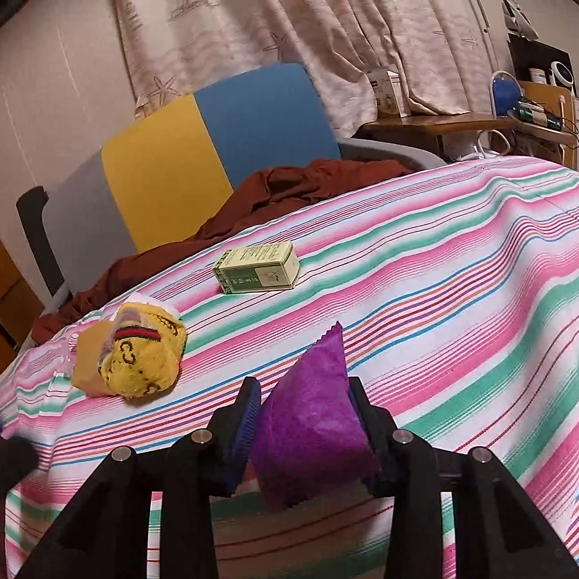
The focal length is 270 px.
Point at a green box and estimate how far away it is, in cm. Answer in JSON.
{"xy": [258, 266], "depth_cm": 22.1}
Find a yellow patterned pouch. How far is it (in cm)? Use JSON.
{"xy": [141, 356], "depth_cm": 15.4}
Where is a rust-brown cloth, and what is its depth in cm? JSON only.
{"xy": [288, 187], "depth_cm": 50.4}
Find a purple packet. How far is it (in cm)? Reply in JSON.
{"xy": [313, 419], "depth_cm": 7.9}
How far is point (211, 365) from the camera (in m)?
0.187
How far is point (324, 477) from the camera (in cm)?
7.4
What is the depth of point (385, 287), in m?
0.194
